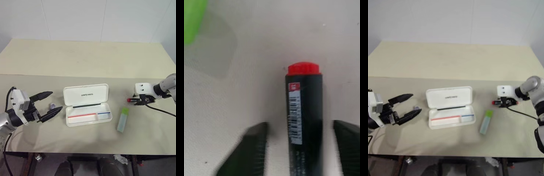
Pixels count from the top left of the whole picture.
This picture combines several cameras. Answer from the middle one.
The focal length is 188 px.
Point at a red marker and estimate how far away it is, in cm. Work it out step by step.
Pixel: (304, 140)
Endpoints: (289, 143), (322, 143)
Size in the image = 322 - 289 = 33 px
Physical size ~ 1.6 cm
Depth = focal length * physical size / size in the image = 188 * 1.6 / 33 = 9.1 cm
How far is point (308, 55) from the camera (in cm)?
9.8
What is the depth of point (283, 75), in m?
0.10
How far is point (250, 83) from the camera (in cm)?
9.6
